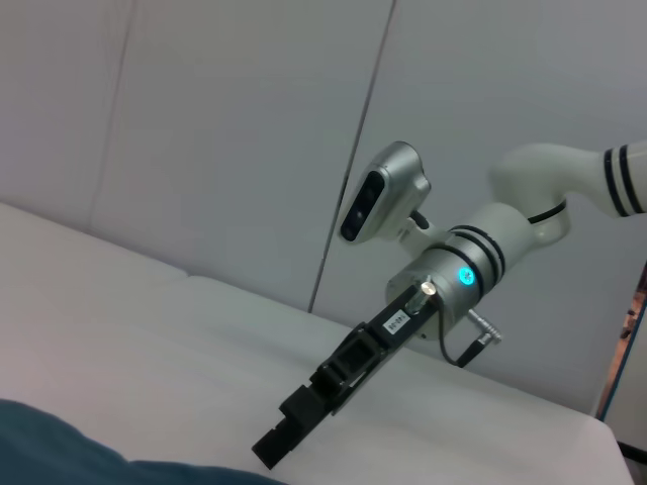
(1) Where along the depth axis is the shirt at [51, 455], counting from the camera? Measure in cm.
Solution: 39.7 cm.
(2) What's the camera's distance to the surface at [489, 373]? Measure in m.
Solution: 0.834 m.
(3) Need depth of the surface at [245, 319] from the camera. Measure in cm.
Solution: 77.8 cm.
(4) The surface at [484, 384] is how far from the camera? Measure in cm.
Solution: 79.2 cm.
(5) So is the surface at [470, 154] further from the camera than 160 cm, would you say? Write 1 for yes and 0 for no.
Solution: 0
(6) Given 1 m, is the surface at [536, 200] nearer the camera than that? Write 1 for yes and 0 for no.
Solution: 1
